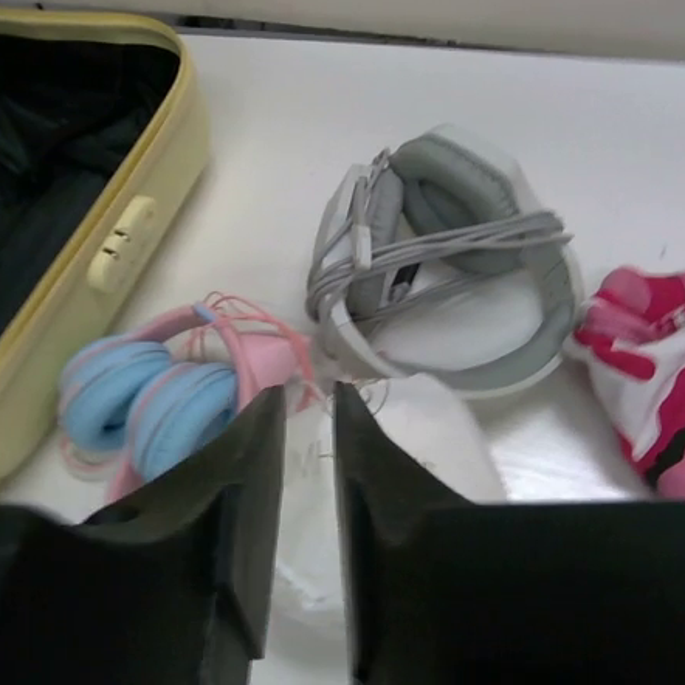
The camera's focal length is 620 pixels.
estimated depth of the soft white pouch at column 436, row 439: 0.313 m.
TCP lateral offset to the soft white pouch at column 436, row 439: 0.060 m to the right.
